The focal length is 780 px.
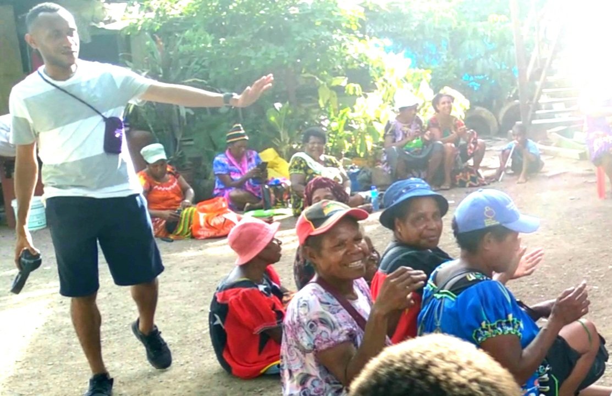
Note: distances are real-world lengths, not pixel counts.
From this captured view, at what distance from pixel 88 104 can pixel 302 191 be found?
4.02 m

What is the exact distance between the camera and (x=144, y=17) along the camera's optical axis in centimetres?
1059

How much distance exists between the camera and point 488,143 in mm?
13984

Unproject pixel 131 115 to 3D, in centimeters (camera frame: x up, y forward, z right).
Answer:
(109, 1035, -232)

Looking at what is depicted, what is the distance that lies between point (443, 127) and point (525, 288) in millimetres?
5047

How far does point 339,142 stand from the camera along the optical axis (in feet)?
33.7

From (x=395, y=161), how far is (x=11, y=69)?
532 centimetres

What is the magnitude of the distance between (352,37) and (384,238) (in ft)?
14.2

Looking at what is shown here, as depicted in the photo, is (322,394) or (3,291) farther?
(3,291)

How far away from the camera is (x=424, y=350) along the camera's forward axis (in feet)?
4.62

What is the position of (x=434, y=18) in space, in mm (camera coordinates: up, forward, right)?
(3542, 15398, 2535)

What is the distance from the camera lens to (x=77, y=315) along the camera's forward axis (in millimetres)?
3770

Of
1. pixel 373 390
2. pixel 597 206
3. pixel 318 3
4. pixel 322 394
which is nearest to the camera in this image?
pixel 373 390

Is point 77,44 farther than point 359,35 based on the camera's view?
No

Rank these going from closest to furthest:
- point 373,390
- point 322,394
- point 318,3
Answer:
point 373,390 < point 322,394 < point 318,3

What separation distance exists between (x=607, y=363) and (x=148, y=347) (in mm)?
2344

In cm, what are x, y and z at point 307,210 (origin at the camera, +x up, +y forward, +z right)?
(-5, 291, 1)

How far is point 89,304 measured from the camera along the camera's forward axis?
148 inches

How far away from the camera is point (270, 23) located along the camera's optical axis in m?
10.3

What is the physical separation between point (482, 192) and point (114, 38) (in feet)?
32.9

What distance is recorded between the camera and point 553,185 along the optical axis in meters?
9.18

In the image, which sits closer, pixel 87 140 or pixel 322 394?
pixel 322 394

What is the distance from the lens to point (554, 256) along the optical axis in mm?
5949
